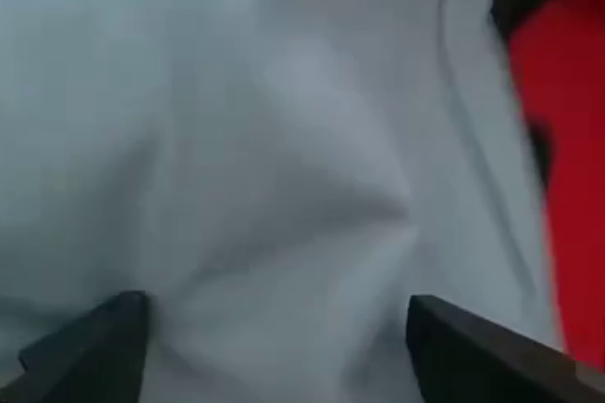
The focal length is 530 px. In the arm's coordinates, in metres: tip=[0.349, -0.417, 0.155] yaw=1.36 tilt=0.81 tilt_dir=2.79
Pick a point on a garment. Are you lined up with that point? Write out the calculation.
Garment: at (95, 70)
Going straight down, the gripper lands at: (272, 323)
Gap right in the picture ≈ -0.040 m
Gap up in the picture ≈ 0.045 m
Picture right, in the arm's axes = (cos(yaw), sin(yaw)) = (cos(1.36), sin(1.36)) = (0.209, 0.978)
Picture up, in the arm's axes = (-sin(yaw), cos(yaw)) = (-0.978, 0.209)
Move = gap right × picture right + gap up × picture up = -0.040 × (0.209, 0.978) + 0.045 × (-0.978, 0.209) = (-0.052, -0.030) m
New position = tip + move = (0.349, -0.417) + (-0.052, -0.030) = (0.297, -0.447) m
Length of the move = √((-0.052)² + (-0.030)²) = 0.060 m
Lined up (within 0.02 m)? 0.060 ≥ 0.02, so no
